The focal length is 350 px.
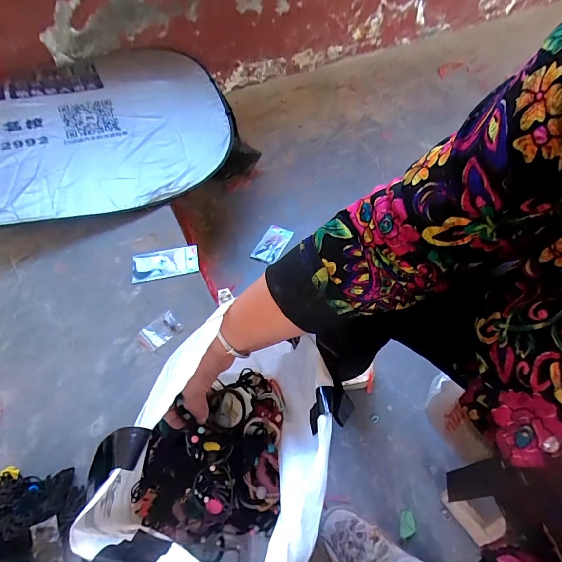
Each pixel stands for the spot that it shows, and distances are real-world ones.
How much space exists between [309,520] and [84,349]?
1.767 feet

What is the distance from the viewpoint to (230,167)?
117.8 cm

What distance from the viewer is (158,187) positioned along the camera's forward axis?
0.896m

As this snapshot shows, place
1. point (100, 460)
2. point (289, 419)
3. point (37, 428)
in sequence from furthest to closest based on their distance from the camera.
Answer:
point (37, 428), point (289, 419), point (100, 460)

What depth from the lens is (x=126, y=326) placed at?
2.210ft

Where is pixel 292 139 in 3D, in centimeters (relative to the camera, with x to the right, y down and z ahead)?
(4.4, -54.2, 134.0)

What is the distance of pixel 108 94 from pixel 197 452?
1.142 meters

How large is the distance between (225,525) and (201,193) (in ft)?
3.130

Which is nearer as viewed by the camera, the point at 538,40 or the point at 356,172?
the point at 356,172

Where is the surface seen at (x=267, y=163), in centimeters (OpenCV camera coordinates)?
(-5.0, -42.7, 127.6)

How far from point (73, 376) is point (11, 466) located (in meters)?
0.148

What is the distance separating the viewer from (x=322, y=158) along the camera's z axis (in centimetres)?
128.4

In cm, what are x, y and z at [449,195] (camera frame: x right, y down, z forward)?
(11.1, -5.6, 23.2)

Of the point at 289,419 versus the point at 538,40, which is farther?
the point at 538,40

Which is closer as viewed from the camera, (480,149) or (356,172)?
(480,149)

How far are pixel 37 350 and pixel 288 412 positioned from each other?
49.2 centimetres

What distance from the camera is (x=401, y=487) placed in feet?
2.142

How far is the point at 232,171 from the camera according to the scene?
3.910ft

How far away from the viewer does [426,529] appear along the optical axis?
24.26 inches

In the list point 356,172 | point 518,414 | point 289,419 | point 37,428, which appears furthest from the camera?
point 356,172

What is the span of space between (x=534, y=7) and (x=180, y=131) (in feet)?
6.901

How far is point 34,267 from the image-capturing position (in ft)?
2.521

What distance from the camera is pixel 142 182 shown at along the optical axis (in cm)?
90.4
